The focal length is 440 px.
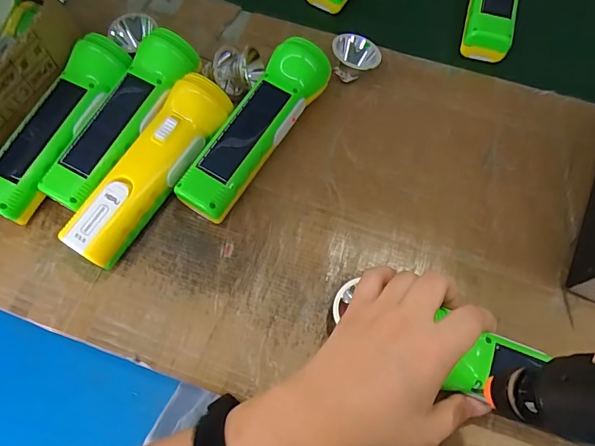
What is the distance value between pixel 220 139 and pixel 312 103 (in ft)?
0.319

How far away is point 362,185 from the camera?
369 mm

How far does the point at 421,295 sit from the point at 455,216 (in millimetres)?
108

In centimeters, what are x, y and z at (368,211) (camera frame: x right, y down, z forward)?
(5.8, -0.9, 35.9)

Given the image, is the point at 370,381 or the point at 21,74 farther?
the point at 21,74

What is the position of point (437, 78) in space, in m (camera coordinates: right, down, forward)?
(0.130, -0.134, 0.408)

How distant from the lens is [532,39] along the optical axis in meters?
0.504

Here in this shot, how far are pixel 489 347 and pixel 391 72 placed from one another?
0.848ft

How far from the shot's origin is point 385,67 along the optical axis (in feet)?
1.356

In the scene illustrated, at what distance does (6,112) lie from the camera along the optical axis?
349 millimetres

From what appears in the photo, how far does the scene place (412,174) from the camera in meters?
0.371

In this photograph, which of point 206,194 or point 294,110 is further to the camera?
point 294,110

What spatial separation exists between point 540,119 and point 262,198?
10.04 inches

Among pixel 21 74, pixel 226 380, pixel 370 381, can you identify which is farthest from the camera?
pixel 21 74

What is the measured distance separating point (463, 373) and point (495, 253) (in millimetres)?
110

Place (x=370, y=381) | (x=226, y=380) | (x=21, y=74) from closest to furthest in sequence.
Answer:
(x=370, y=381)
(x=226, y=380)
(x=21, y=74)

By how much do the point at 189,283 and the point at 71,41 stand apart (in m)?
0.231

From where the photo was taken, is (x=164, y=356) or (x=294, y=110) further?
(x=294, y=110)

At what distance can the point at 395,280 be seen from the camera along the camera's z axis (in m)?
0.293

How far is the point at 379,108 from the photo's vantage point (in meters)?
0.395

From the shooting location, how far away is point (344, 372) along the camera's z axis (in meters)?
0.248

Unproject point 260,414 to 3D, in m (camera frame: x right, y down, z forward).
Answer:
(-0.021, 0.109, 0.250)

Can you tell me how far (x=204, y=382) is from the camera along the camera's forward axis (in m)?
0.310
